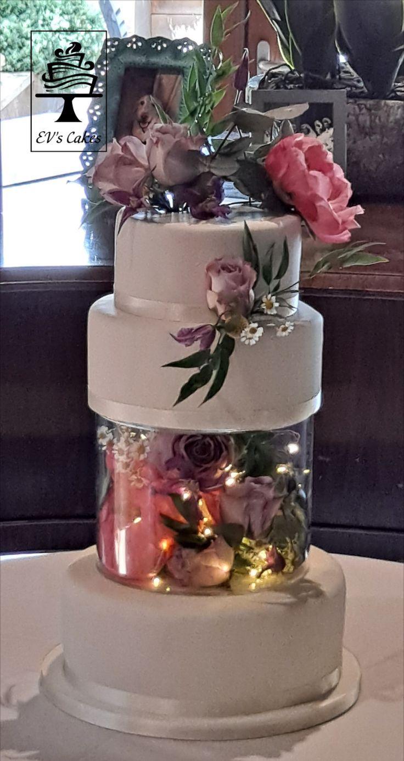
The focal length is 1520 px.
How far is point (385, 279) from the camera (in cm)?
165.8
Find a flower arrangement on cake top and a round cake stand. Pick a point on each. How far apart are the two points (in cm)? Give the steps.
Flower arrangement on cake top: at (200, 195), depth ~ 135.0 cm
Round cake stand: at (197, 725), depth ~ 138.1 cm
Difference in the image plane ~ 47.8 cm
Depth difference = 138.1 - 135.0 = 3.1 cm
Straight-line distance = sqrt(difference in the image plane**2 + depth difference**2) = sqrt(47.8**2 + 3.1**2) = 47.9 cm
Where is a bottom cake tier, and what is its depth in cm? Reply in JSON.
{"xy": [203, 657], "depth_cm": 137.8}
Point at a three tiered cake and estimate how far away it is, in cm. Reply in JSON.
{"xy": [202, 507], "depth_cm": 138.2}
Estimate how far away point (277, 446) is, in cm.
143.2
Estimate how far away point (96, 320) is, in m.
1.402
